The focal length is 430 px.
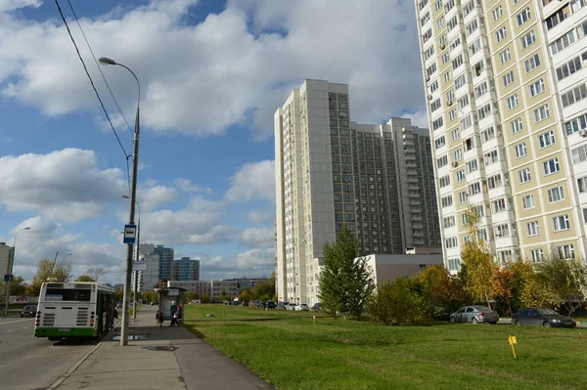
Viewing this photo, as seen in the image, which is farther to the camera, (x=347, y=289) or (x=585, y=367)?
(x=347, y=289)

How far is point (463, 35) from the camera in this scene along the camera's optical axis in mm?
56375

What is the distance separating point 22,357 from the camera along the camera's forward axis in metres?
15.8

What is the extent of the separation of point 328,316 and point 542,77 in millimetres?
32565

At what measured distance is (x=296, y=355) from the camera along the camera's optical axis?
44.1ft

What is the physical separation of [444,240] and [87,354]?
5014 cm

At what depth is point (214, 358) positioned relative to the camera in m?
14.1

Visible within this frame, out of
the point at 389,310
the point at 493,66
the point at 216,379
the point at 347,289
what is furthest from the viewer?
the point at 493,66

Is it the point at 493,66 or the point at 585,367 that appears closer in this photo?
the point at 585,367

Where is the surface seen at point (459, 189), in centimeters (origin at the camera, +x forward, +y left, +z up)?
(5559, -2150, 76)

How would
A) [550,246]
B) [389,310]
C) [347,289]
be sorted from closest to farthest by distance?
[389,310]
[347,289]
[550,246]

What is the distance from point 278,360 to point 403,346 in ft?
21.4

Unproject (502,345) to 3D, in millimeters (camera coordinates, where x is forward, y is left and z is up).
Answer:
(16000, -7794, -5622)

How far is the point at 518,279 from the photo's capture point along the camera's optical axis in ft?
130

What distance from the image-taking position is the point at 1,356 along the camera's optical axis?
16000 mm

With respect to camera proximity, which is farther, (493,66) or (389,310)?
(493,66)

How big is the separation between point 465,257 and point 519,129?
16.3m

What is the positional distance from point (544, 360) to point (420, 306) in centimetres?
1750

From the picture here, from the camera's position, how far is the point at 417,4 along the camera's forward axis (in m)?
66.6

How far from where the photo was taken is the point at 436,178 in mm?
61156

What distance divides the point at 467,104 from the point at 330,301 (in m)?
33.8

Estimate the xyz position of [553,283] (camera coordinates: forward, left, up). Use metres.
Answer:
(33.19, -20.11, -6.89)

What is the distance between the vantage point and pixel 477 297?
134 ft
